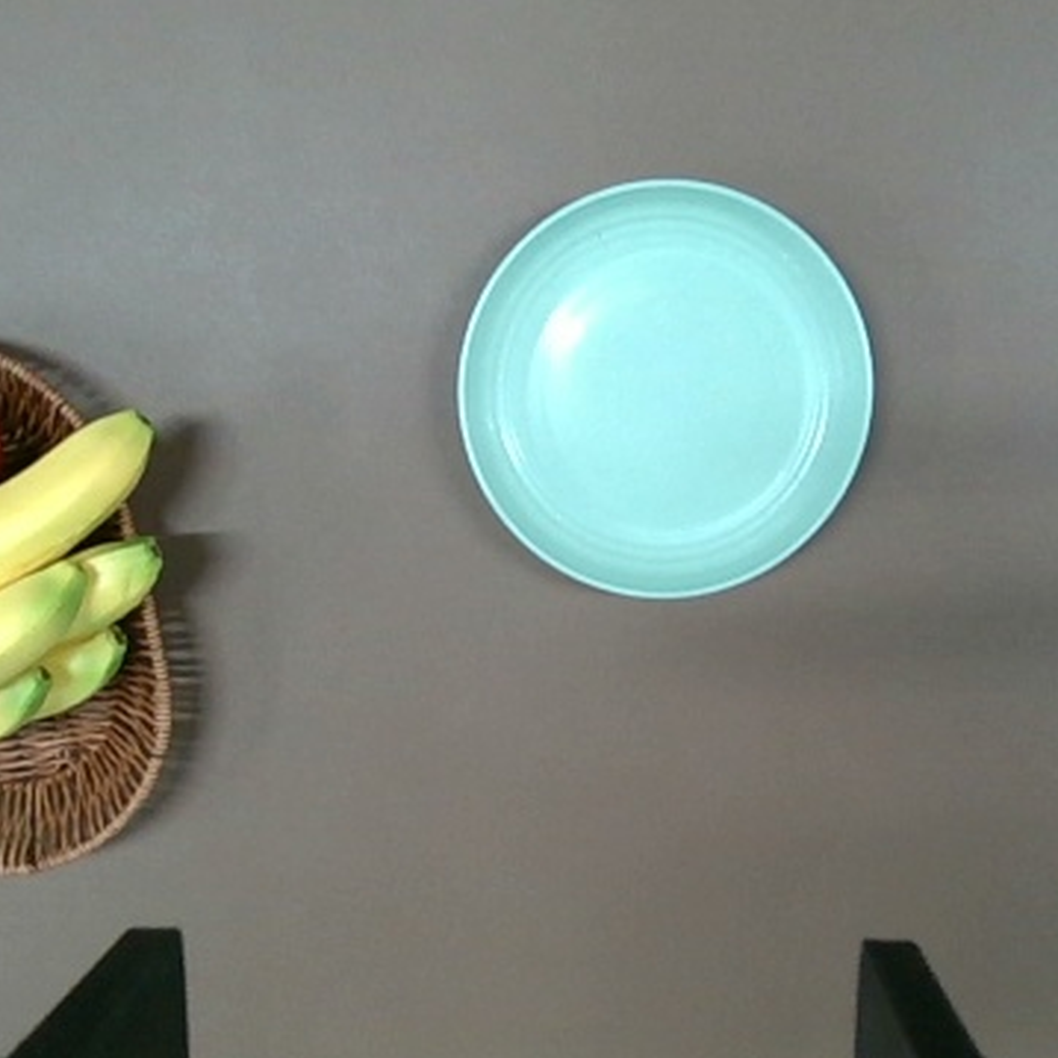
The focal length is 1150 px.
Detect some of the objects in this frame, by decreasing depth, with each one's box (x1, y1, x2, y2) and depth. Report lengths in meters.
turquoise plate: [460, 180, 872, 598], 0.564 m
yellow banana: [32, 628, 127, 719], 0.552 m

